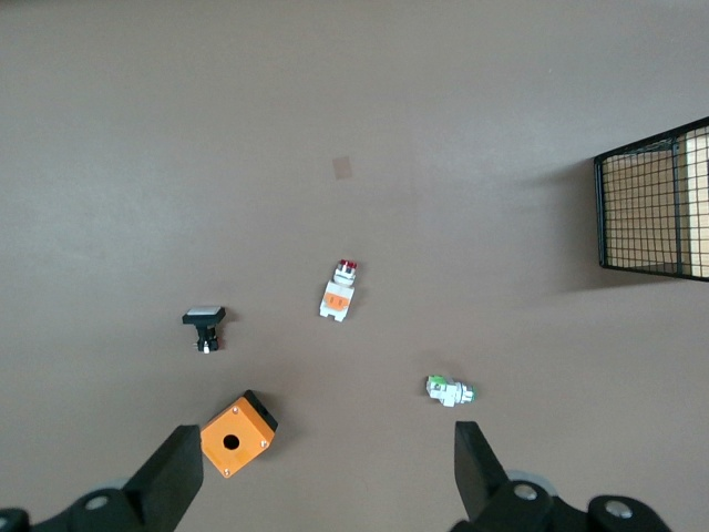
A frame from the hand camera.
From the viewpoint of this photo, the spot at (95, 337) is 61.5cm away.
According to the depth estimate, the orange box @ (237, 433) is 56.4cm from the camera.
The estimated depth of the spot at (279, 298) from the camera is 60.9cm.
